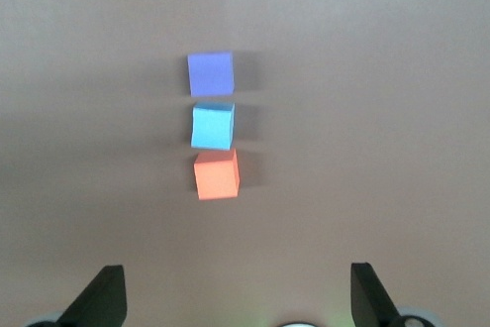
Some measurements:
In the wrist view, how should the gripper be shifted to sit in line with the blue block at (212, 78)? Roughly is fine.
That's 6cm left and 9cm up.

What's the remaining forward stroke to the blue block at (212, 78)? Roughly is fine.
The blue block at (212, 78): 41cm.

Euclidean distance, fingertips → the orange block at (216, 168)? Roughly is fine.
The fingertips are 44cm from the orange block at (216, 168).

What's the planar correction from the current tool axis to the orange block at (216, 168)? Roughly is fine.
The alignment correction needed for the orange block at (216, 168) in the gripper's frame is 6cm left and 5cm down.

